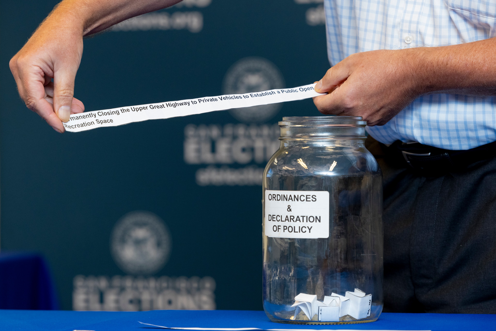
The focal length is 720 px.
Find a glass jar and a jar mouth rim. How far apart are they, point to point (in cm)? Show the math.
Glass jar: pixel (323, 225), depth ≈ 82.4 cm
Jar mouth rim: pixel (322, 121), depth ≈ 86.9 cm
Difference in the image plane ≈ 12.2 cm
Depth difference = 86.9 − 82.4 = 4.5 cm
Straight-line distance = √(difference in the image plane² + depth difference²) = √(12.2² + 4.5²) = 13.0 cm
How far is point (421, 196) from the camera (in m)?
1.082
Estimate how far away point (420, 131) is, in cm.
101.8
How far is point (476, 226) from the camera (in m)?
1.020
